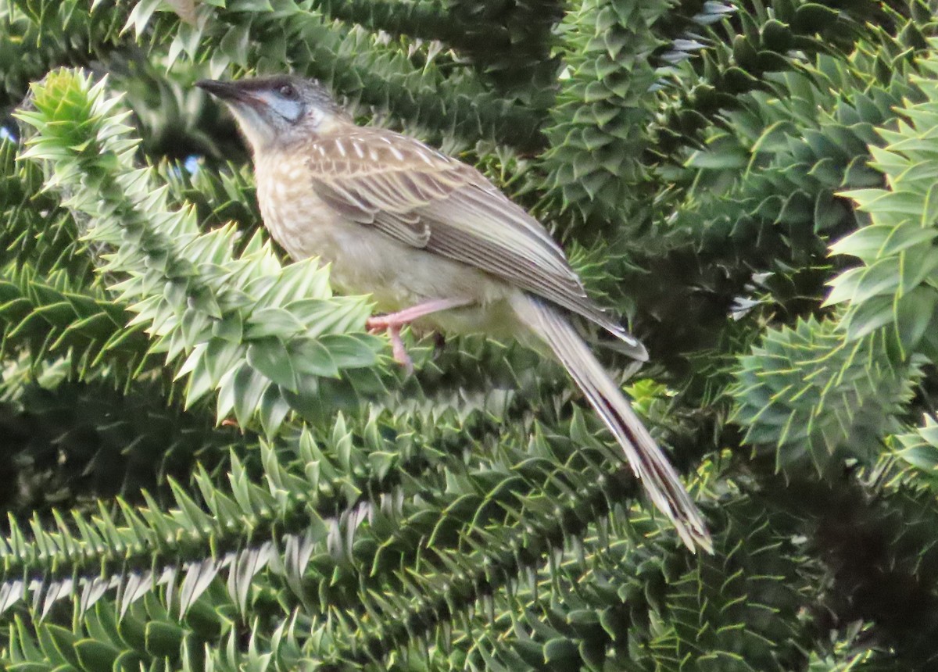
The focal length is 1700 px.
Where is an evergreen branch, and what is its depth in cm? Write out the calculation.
Position in the image: (196, 270)
Opposite edges: (33, 101), (320, 399)
Apparent size = √((320 − 33)² + (399 − 101)²) = 414 px
True size ≈ 19.5 cm
Depth = focal length × true size ÷ apparent size = 1700 × 19.5 ÷ 414 = 80.1 cm
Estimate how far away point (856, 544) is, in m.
0.908
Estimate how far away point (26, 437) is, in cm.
99.7
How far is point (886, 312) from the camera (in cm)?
74.0
